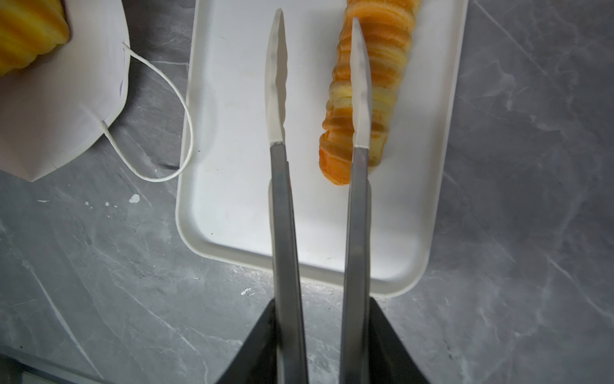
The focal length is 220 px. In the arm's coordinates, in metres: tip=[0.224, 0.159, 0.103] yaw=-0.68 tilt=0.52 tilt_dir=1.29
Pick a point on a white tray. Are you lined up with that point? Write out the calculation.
White tray: pixel (222, 197)
Where the gripper would land: (319, 308)
Error right in the picture ≈ -0.112 m
Error up in the picture ≈ 0.040 m
Picture right, in the arm's axes = (cos(yaw), sin(yaw)) = (cos(-0.68), sin(-0.68)) = (0.778, -0.629)
Picture up, in the arm's axes = (-sin(yaw), cos(yaw)) = (0.629, 0.778)
Move = error right × picture right + error up × picture up = -0.112 × (0.778, -0.629) + 0.040 × (0.629, 0.778) = (-0.062, 0.102) m
New position = tip + move = (0.224, 0.159) + (-0.062, 0.102) = (0.162, 0.261) m
Distance to move = √((-0.062)² + 0.102²) = 0.119 m
Lined up (within 0.02 m)? 0.119 ≥ 0.02, so no
